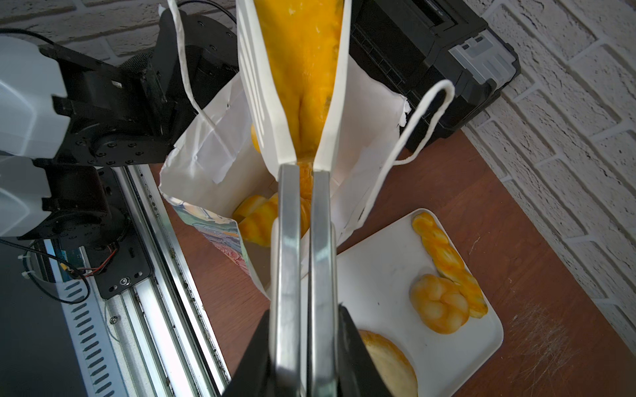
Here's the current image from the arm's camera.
(1) How far is the spot at (x=535, y=251) from me, looking through this camera?
Solution: The depth is 20.1 inches.
(2) please estimate depth for the spot at (x=524, y=328)
Solution: That's 17.6 inches.
(3) What depth would a depth sensor at the camera report for the loaf near (x=392, y=361)?
Solution: The camera is 12.9 inches from the loaf near (x=392, y=361).
(4) Depth to the knot roll near (x=437, y=305), please.
Solution: It's about 15.2 inches away.
(5) Length of the straight line joining the braided stick near (x=444, y=253) and the knot roll near (x=437, y=305)?
Solution: About 3.6 inches apart.
